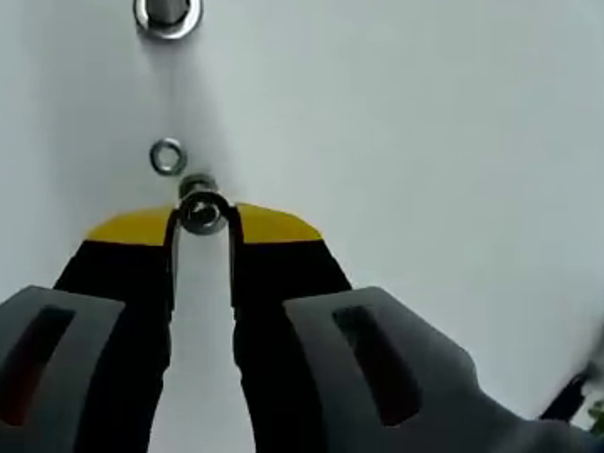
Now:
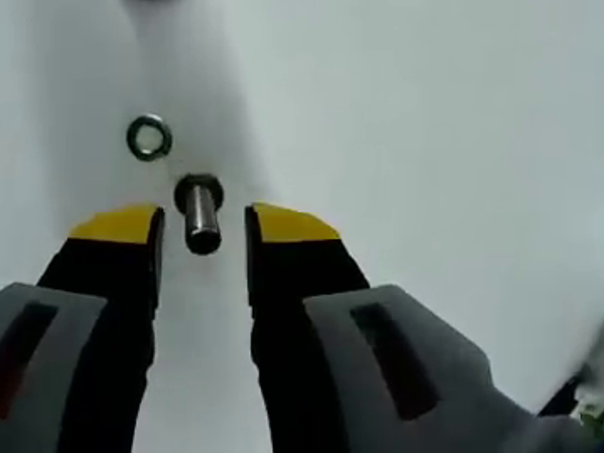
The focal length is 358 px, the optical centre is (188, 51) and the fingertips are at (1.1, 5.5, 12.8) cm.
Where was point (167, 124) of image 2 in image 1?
[183, 147]
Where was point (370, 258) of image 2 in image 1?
[357, 260]
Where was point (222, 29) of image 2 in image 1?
[225, 70]
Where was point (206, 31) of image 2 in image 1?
[213, 71]
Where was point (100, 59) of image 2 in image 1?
[125, 95]
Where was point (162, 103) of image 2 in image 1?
[178, 130]
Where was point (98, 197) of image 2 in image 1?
[119, 204]
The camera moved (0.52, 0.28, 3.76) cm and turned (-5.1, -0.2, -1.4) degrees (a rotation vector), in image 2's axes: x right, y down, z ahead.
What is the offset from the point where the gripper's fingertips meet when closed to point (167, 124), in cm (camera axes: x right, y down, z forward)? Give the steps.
In image 1: (183, 147)
Lens distortion: small
Corrected for the turn = (183, 147) rotated by (5.1, 0.2, 1.4) degrees = (182, 113)
Disparity in x = 182 - 167 = 15 px
Pixels from centre = 182 - 188 = -6 px
Depth = (focal length × move right - pixels from centre × move ahead) / disparity = (358 × 0.52 - (-6) × 3.76) / 15 = (186.16 - (-22.56)) / 15 = 208.72 / 15 = 13.9 cm
Right of the camera = (x - centre x) × depth / focal length = (167 - 188) × 13.9 / 358 = -0.8 cm
Down from the camera = (y - centre y) × depth / focal length = (124 - 51) × 13.9 / 358 = 2.8 cm
From the fingertips = (right, down, depth) - fingertips = (-0.8, 2.8, 13.9) - (1.1, 5.5, 12.8) = (-1.9, -2.7, 1.1) cm
Between the fingers? no
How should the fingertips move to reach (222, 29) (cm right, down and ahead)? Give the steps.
In image 1: (225, 70)
Lens distortion: small
Corrected for the turn = (225, 70) rotated by (5.1, 0.2, 1.4) degrees = (226, 39)
Disparity in y = 39 - 29 = 10 px
Pixels from centre = 39 - 51 = -12 px
Depth = (focal length × move down - pixels from centre × move ahead) / disparity = (358 × 0.28 - (-12) × 3.76) / 10 = (100.24 - (-45.12)) / 10 = 145.36 / 10 = 14.5 cm
Right of the camera = (x - centre x) × depth / focal length = (222 - 188) × 14.5 / 358 = 1.4 cm
Down from the camera = (y - centre y) × depth / focal length = (29 - 51) × 14.5 / 358 = -0.9 cm
From the fingertips = (right, down, depth) - fingertips = (1.4, -0.9, 14.5) - (1.1, 5.5, 12.8) = (0.3, -6.4, 1.7) cm
Between the fingers? no
